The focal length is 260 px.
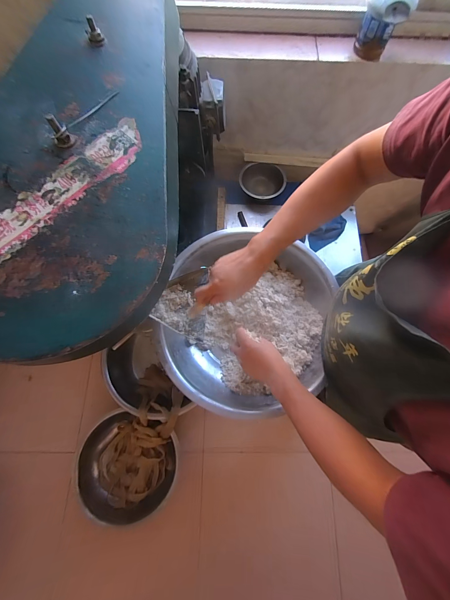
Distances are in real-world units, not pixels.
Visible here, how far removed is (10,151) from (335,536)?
181.8cm

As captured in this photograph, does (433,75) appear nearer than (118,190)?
No

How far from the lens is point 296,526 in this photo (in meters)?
1.30

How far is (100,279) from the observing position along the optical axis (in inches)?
12.29

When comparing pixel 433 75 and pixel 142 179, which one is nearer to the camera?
pixel 142 179

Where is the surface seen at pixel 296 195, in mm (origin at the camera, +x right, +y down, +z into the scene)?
(120, -176, 416)

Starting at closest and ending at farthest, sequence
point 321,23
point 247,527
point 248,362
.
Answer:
point 248,362
point 321,23
point 247,527

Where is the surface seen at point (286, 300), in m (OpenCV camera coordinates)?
(0.165, -0.006, 0.688)

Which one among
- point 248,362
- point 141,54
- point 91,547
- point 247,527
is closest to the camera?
point 141,54

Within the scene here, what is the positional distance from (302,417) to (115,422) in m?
1.14

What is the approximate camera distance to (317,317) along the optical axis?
68.3 centimetres

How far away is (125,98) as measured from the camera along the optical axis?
0.37m

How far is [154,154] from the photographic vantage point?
0.35 m

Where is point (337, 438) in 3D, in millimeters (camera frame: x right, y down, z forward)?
(166, 196, 393)

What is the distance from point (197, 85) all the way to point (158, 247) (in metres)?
0.51

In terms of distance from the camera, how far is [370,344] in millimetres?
330

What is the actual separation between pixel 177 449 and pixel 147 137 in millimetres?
1291

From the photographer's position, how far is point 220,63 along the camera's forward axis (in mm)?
687

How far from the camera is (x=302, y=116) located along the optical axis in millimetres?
855

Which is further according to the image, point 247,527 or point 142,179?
point 247,527

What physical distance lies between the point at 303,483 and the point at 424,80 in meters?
1.70

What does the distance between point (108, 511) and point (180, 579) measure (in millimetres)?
415

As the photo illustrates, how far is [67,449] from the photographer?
131.9cm
